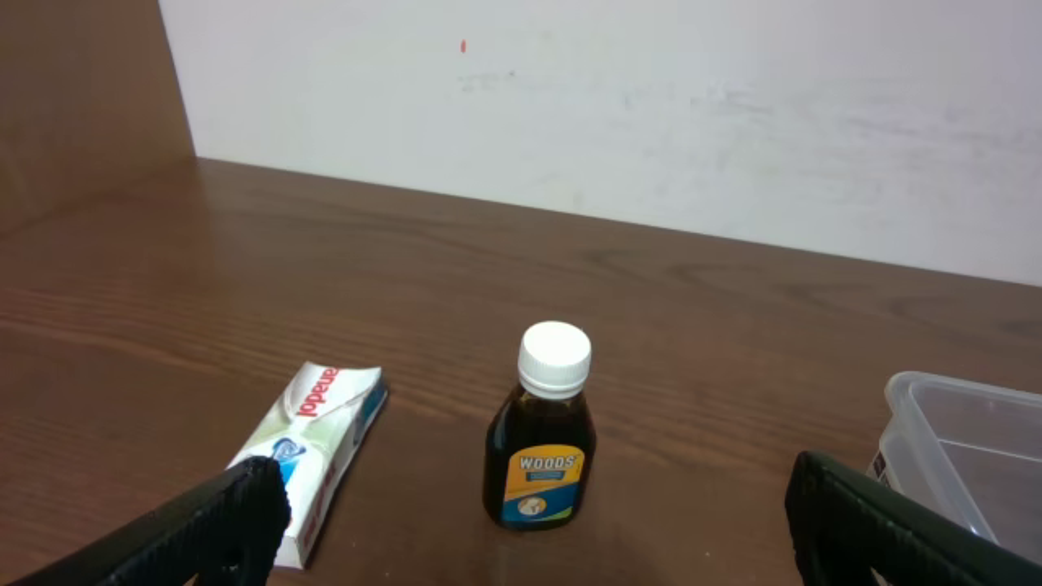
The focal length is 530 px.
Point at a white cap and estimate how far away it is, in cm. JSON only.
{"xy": [556, 357], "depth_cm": 21.4}
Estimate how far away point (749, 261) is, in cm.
55.1
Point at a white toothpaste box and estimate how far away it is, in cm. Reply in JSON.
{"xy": [318, 448], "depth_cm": 26.2}
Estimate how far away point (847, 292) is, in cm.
51.5
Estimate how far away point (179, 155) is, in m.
0.644
